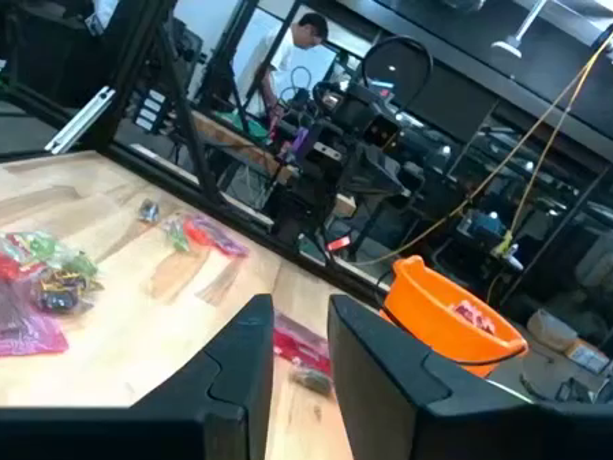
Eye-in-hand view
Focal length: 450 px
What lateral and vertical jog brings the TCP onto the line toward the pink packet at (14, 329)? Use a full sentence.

For a straight-on approach to the pink packet at (14, 329), shift the end effector 19.2 cm to the left and 11.2 cm down.

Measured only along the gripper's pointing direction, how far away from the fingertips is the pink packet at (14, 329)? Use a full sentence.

Along where the gripper points, the separation between its tips and the pink packet at (14, 329) is 17.8 cm.

